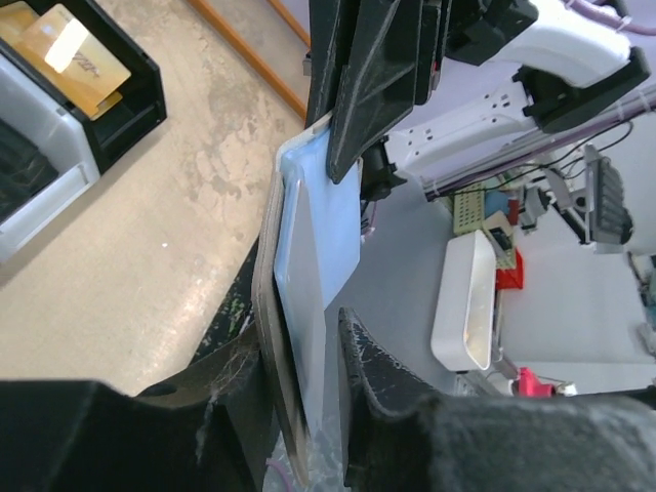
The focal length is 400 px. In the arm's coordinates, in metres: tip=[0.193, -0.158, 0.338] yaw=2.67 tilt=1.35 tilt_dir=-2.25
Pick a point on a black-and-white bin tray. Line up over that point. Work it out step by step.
Black-and-white bin tray: at (144, 97)
Spot straight below the gripper: (75, 386)
Error right in the picture ~ -0.017 m (measured parallel to the ground, though from here the point appears right of the landing spot)
Error up in the picture ~ 0.308 m
Picture right, in the arm's axes = (cos(yaw), sin(yaw)) = (cos(2.67), sin(2.67)) = (-0.891, 0.454)
Picture up, in the arm's axes = (-sin(yaw), cos(yaw)) = (-0.454, -0.891)
Move = error right * picture right + error up * picture up = -0.017 * (-0.891, 0.454) + 0.308 * (-0.454, -0.891) = (-0.125, -0.282) m
Goal = tip + move = (0.193, -0.158) + (-0.125, -0.282) = (0.068, -0.440) m
Distance to move = sqrt((-0.125)**2 + (-0.282)**2) = 0.308 m
Lined up already (within 0.02 m)? 0.308 >= 0.02, so no
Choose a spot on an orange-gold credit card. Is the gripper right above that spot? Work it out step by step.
Orange-gold credit card: at (70, 56)
Spot straight below the gripper: (75, 386)
Error right in the picture ~ -0.091 m
Error up in the picture ~ 0.309 m
Picture right, in the arm's axes = (cos(yaw), sin(yaw)) = (cos(2.67), sin(2.67)) = (-0.891, 0.454)
Picture up, in the arm's axes = (-sin(yaw), cos(yaw)) = (-0.454, -0.891)
Move = error right * picture right + error up * picture up = -0.091 * (-0.891, 0.454) + 0.309 * (-0.454, -0.891) = (-0.059, -0.317) m
Goal = tip + move = (0.193, -0.158) + (-0.059, -0.317) = (0.134, -0.475) m
Distance to move = sqrt((-0.059)**2 + (-0.317)**2) = 0.322 m
Lined up (within 0.02 m)? 0.322 >= 0.02, so no
